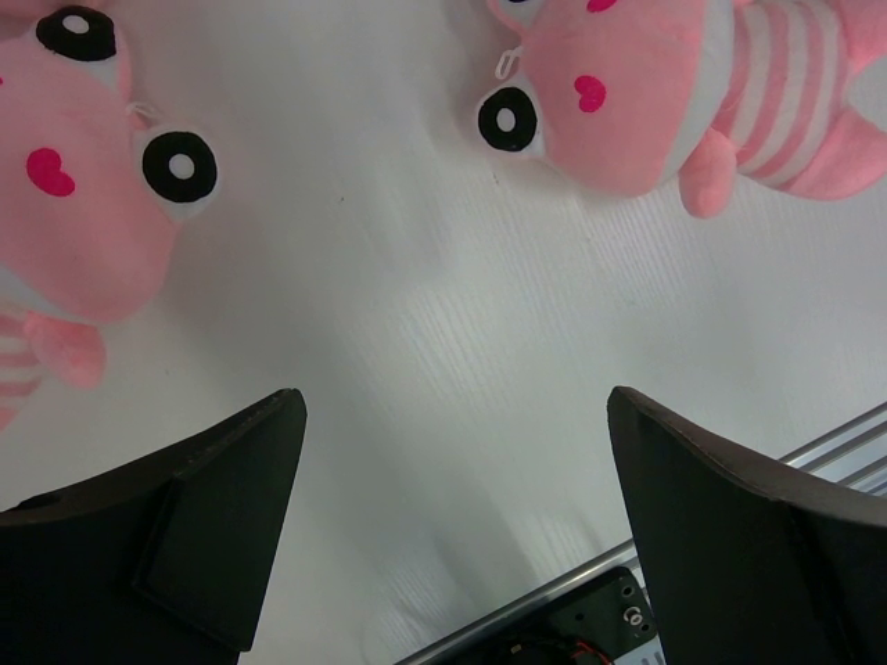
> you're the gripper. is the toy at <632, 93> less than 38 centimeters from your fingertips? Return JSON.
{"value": true}
